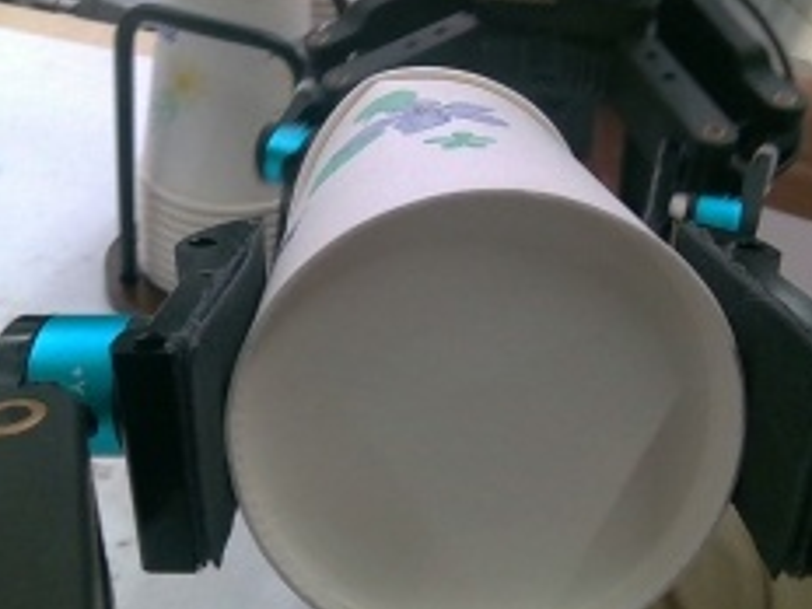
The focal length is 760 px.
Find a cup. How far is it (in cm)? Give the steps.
Position in the image: (481, 428)
Edges: (260, 304), (738, 464)
Apparent size = √((738 - 260)² + (464 - 304)²) = 504 px
True size ≈ 5.4 cm
Depth = focal length · true size / apparent size = 760 · 5.4 / 504 = 8.1 cm
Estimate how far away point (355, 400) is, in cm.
8.2
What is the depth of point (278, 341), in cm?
8.0
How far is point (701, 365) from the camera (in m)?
0.08
